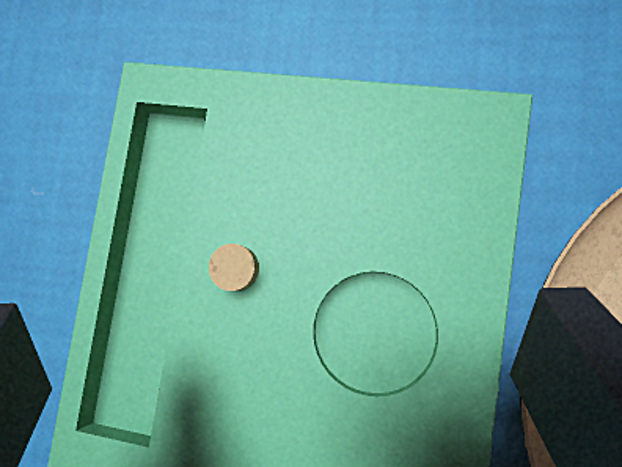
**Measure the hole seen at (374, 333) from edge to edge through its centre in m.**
about 0.034 metres

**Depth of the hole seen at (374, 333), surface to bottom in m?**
about 0.005 metres

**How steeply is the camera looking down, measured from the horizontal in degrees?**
about 80°

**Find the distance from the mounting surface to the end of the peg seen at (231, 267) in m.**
about 0.006 metres

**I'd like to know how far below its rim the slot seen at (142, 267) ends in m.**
about 0.010 metres

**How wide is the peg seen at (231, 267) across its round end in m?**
about 0.013 metres

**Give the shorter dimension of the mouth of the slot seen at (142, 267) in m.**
about 0.024 metres

